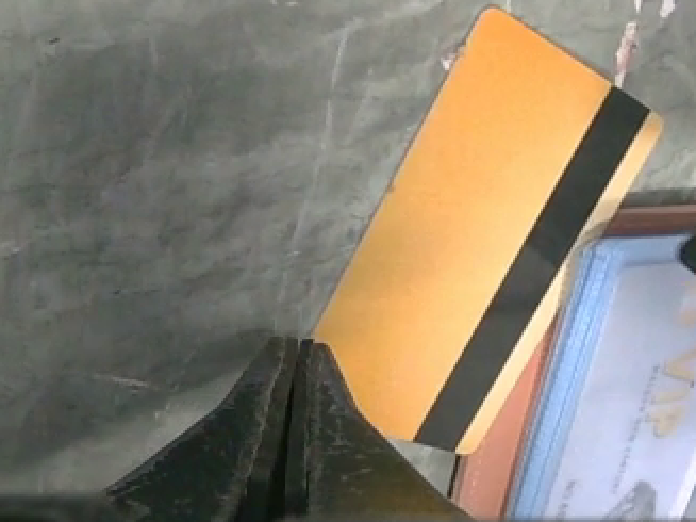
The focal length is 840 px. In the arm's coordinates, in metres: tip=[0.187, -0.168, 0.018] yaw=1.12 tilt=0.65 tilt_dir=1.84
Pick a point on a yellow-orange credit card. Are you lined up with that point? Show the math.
Yellow-orange credit card: at (528, 154)
Spot straight below the gripper: (308, 329)
Error right in the image ≈ 0.049 m
Error up in the image ≈ 0.028 m
Image right, in the arm's axes = (cos(yaw), sin(yaw)) = (cos(1.12), sin(1.12)) = (0.436, 0.900)
Image up, in the arm's axes = (-sin(yaw), cos(yaw)) = (-0.900, 0.436)
Move = error right * image right + error up * image up = 0.049 * (0.436, 0.900) + 0.028 * (-0.900, 0.436) = (-0.004, 0.056) m
New position = tip + move = (0.187, -0.168) + (-0.004, 0.056) = (0.183, -0.112) m
Length of the move = sqrt((-0.004)^2 + 0.056^2) = 0.056 m
Lined up (within 0.02 m)? 0.056 >= 0.02, so no
